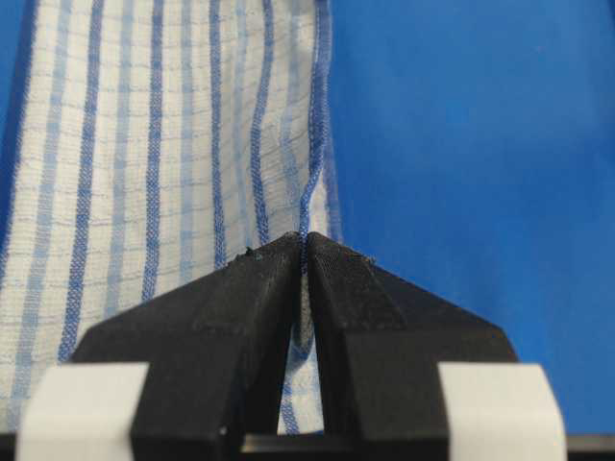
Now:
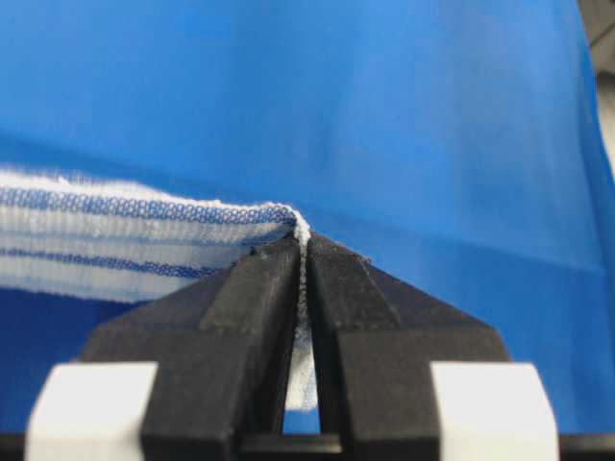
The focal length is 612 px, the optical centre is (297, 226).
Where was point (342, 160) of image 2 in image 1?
out of view
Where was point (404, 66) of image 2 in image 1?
out of view
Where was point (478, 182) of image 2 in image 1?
out of view
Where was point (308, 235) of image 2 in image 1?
moved
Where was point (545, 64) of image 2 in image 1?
out of view
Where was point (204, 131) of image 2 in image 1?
out of view
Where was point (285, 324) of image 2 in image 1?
on the gripper
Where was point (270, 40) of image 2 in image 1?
out of view
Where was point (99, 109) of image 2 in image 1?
out of view
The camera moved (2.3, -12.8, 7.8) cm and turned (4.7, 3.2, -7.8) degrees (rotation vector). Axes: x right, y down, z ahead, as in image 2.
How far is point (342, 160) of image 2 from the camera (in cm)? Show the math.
Match in image 1: out of view, so can't triangulate
Depth ~ 30.0 cm
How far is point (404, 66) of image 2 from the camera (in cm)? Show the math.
Match in image 1: out of view, so can't triangulate
Depth ~ 34.5 cm
